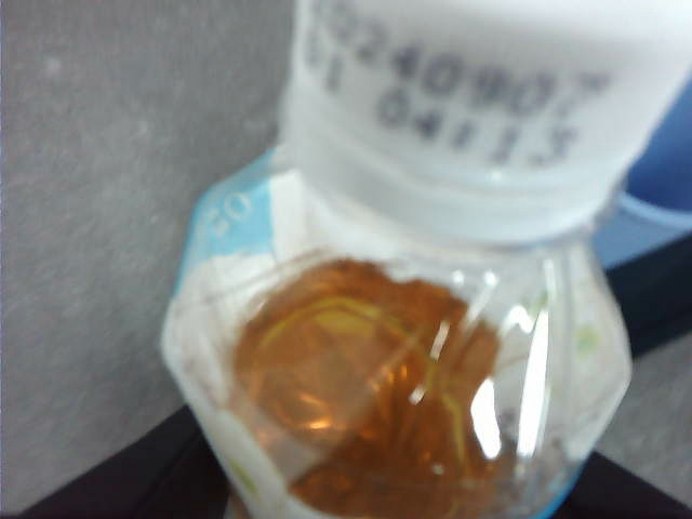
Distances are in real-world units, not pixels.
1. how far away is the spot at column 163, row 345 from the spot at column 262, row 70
Just about 19.7 cm.
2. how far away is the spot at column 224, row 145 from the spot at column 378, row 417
Just about 21.7 cm.
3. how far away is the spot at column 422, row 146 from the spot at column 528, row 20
Just about 10.2 cm.
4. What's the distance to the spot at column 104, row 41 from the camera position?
34.6 cm.
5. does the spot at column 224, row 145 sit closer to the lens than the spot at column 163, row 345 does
nope
